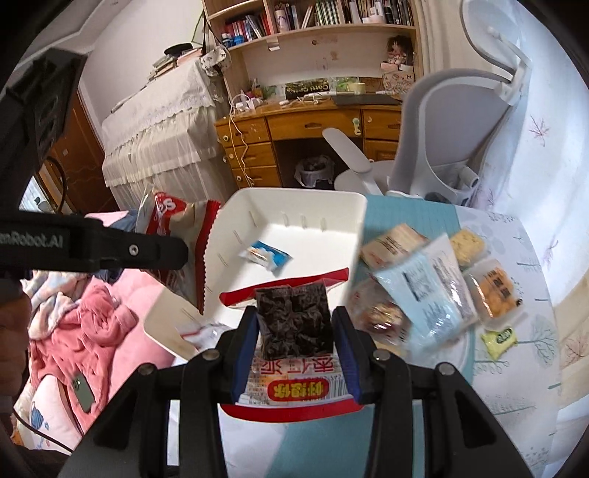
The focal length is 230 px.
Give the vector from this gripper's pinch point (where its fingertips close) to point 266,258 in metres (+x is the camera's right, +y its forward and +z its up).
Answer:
(-0.050, 0.245, 0.028)

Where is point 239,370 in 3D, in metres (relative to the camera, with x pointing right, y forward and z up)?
(-0.022, 0.075, -0.044)

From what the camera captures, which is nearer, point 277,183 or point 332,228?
point 332,228

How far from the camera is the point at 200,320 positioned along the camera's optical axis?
34.0cm

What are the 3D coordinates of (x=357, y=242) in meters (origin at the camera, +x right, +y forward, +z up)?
(0.077, 0.275, 0.014)

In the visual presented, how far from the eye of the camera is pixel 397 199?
456 millimetres

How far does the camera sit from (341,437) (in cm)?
19.7

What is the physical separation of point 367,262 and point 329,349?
25.7 centimetres

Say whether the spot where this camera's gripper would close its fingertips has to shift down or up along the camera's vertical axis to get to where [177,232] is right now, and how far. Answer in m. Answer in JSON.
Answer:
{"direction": "up", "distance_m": 0.049}

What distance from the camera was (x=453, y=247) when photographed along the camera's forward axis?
308mm

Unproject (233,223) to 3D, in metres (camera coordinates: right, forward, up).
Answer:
(-0.118, 0.416, 0.058)

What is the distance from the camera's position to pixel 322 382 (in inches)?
4.12

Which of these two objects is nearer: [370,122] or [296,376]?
[296,376]

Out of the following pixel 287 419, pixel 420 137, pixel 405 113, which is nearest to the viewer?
pixel 287 419

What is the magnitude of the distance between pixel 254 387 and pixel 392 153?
1171mm

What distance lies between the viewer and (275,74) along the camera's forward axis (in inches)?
48.38

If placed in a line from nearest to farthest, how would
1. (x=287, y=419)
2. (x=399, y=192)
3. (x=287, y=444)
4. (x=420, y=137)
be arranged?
(x=287, y=419) → (x=287, y=444) → (x=420, y=137) → (x=399, y=192)

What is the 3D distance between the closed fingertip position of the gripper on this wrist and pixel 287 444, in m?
0.208

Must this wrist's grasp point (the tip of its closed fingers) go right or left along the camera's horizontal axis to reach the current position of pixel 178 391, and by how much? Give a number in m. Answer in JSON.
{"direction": "left", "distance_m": 0.044}

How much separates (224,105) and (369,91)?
3.085ft

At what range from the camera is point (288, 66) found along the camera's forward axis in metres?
1.164

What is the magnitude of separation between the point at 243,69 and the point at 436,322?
179.6cm

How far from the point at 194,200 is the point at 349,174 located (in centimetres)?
113.1

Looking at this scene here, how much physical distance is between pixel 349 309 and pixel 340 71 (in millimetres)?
1532

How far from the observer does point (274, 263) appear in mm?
376

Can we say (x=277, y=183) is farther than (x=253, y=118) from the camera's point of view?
Yes

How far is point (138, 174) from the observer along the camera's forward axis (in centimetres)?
142.2
